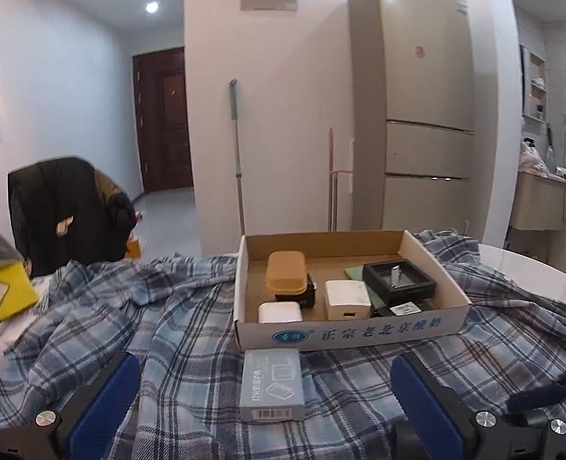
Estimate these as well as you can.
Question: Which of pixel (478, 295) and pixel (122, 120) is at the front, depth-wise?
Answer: pixel (478, 295)

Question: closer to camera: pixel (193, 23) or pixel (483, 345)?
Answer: pixel (483, 345)

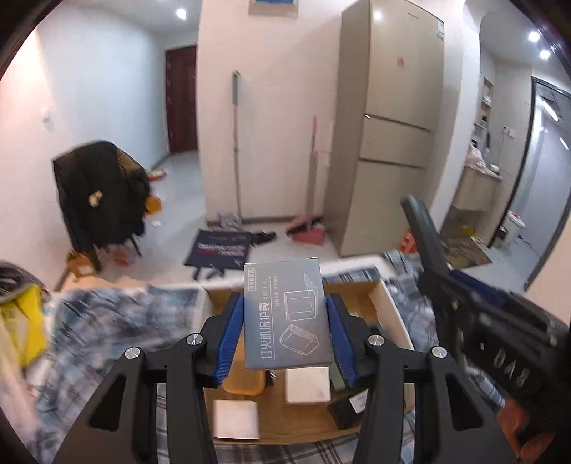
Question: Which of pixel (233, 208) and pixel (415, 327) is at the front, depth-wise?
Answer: pixel (415, 327)

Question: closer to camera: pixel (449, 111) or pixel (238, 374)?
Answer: pixel (238, 374)

